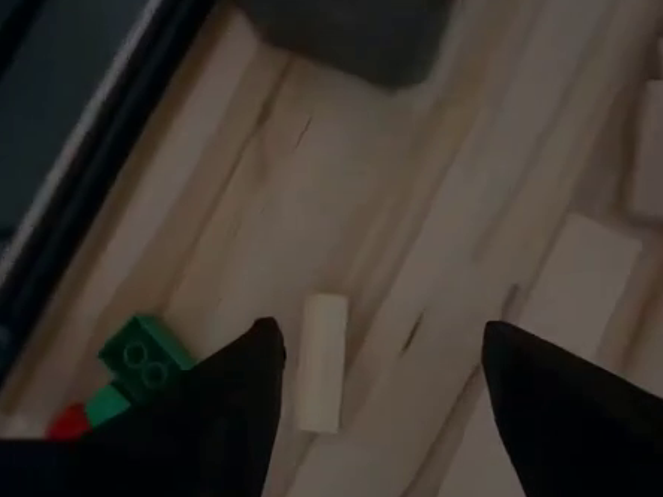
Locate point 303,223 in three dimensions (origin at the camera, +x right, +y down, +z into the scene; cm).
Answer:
(-1.6, -1.5, 28.5)

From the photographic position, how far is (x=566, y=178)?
0.269m

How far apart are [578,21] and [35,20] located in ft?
1.136

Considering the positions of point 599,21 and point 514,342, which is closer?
point 514,342

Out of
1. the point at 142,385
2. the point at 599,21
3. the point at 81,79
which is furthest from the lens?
the point at 81,79

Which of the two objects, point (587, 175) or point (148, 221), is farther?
point (148, 221)

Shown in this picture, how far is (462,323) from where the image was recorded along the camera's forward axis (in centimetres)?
26.4

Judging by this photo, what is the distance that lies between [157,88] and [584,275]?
276mm

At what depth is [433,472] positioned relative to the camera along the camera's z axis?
25.4cm

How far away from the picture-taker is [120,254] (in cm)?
29.7

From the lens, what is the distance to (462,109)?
28.4cm

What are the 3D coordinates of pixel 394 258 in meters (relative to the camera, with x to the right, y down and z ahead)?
(0.036, 0.006, 0.275)

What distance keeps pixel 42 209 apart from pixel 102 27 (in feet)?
0.410

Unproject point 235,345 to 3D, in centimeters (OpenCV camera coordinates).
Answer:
(-1.7, 1.8, 8.8)

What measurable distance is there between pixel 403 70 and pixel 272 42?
0.086 metres

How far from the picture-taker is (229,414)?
0.068m

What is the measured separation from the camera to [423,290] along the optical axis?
0.270 m

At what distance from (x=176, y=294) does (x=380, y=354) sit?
0.408 ft

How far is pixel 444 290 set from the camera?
269 mm

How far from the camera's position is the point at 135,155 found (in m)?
0.307

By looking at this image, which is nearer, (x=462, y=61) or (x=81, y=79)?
(x=462, y=61)

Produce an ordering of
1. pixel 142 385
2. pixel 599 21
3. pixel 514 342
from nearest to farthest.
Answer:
1. pixel 514 342
2. pixel 142 385
3. pixel 599 21

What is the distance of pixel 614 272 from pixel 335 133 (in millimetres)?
176
